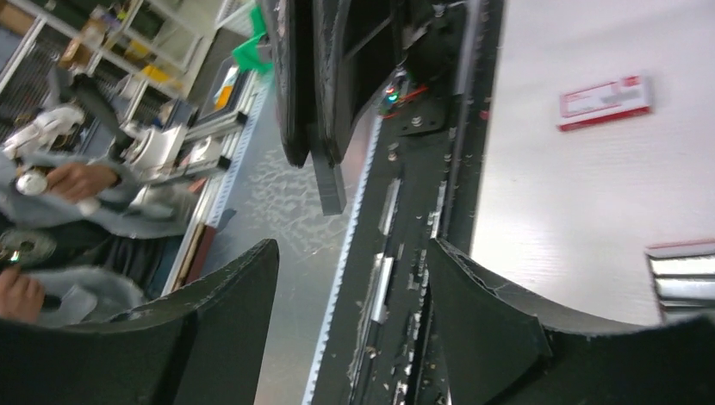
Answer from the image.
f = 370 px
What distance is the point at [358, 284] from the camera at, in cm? 42.7cm
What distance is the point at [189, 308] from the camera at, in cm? 7.8cm
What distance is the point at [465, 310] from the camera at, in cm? 9.9cm
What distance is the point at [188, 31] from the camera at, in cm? 417.1cm
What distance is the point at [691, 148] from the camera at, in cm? 28.1cm
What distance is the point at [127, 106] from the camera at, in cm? 301.0cm
